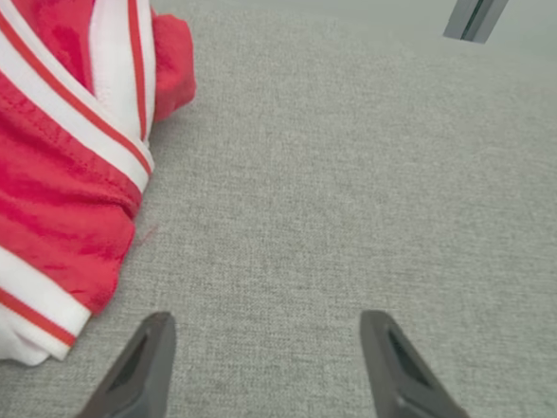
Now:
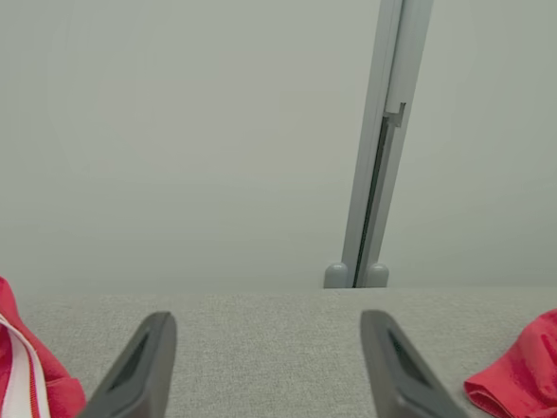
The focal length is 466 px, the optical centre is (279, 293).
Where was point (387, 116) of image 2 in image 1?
out of view
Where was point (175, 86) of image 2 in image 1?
out of view
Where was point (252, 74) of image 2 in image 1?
out of view
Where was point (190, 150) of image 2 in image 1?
out of view
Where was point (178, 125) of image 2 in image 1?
out of view
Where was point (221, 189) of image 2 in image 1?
out of view
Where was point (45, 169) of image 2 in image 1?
out of view
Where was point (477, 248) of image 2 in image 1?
out of view
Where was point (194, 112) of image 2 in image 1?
out of view
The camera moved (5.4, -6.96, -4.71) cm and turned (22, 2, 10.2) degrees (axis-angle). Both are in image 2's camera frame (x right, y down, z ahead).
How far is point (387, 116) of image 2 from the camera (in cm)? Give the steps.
In image 1: out of view, so can't triangulate
Estimated depth ≈ 68.6 cm
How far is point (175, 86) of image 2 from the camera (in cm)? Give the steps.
In image 1: out of view, so can't triangulate
Estimated depth ≈ 61.9 cm
